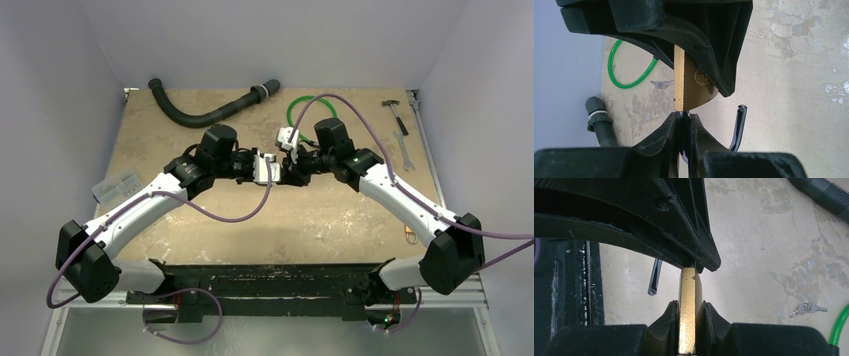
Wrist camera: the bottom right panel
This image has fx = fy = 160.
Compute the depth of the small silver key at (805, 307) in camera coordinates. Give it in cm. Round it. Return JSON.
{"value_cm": 33}
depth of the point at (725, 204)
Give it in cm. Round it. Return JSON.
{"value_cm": 40}
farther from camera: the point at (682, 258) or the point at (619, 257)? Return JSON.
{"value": "point at (619, 257)"}
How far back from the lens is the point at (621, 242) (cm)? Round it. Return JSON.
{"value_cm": 8}
